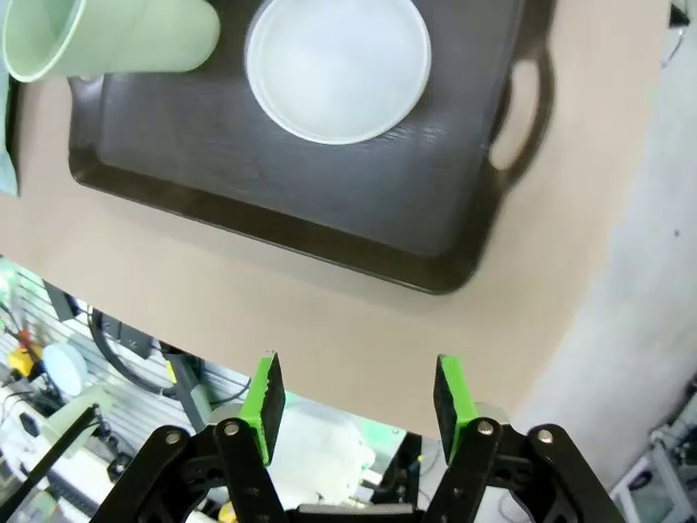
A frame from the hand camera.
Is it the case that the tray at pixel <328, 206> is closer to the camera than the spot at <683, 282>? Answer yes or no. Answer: Yes
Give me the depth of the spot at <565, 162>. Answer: Approx. 0.265 m
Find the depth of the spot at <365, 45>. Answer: Approx. 0.252 m
